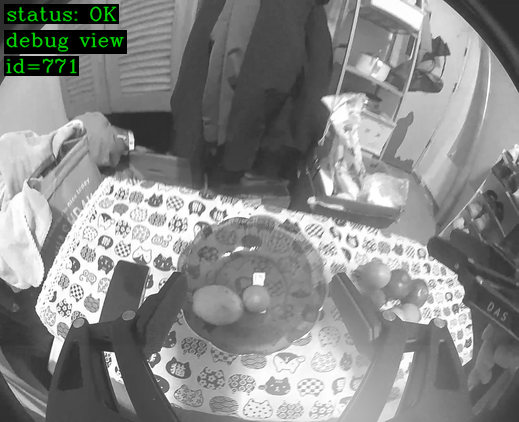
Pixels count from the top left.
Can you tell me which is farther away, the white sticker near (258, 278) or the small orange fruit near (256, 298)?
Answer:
white sticker
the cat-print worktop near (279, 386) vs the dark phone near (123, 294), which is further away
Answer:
dark phone
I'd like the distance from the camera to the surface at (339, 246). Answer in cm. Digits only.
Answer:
38.5
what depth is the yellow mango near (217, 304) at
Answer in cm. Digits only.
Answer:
25.9
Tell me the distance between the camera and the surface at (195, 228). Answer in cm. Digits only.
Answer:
39.1
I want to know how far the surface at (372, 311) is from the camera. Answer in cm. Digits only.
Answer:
7.1
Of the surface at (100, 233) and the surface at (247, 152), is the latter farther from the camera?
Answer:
Yes.
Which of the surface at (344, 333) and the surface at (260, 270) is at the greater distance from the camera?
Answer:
surface at (260, 270)
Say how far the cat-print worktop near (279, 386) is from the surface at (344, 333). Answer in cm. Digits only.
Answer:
14.3
